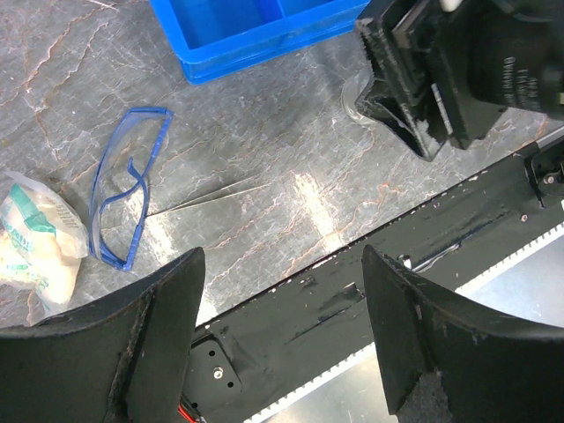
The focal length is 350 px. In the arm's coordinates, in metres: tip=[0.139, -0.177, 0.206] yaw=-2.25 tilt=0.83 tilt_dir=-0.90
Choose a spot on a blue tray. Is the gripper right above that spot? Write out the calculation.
Blue tray: pixel (261, 35)
Spot straight below the gripper: (237, 216)
Offset right in the image ≈ 0.009 m
Offset up in the image ≈ 0.137 m
Image right, in the arm's axes = (cos(yaw), sin(yaw)) = (cos(-2.25), sin(-2.25)) = (-0.628, -0.778)
Image up, in the arm's axes = (-sin(yaw), cos(yaw)) = (0.778, -0.628)
Move = offset right × image right + offset up × image up = 0.009 × (-0.628, -0.778) + 0.137 × (0.778, -0.628) = (0.101, -0.093) m
Goal = tip + move = (0.139, -0.177) + (0.101, -0.093) = (0.240, -0.270) m
Distance to move = √(0.101² + (-0.093)²) = 0.137 m
Lined up (within 0.02 m)? 0.137 ≥ 0.02, so no
